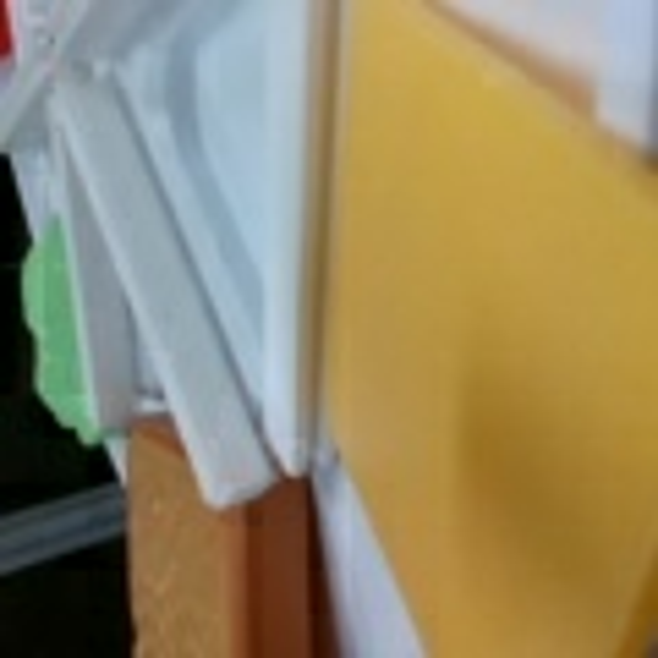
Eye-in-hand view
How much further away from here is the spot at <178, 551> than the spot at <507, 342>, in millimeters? 104
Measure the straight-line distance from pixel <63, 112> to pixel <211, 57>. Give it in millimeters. 35
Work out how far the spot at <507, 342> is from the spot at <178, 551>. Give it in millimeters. 122
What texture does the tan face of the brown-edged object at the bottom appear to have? Speckled and grainy
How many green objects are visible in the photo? One
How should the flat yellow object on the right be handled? It should be grasped gently by its edge to avoid bending or marking its surface.
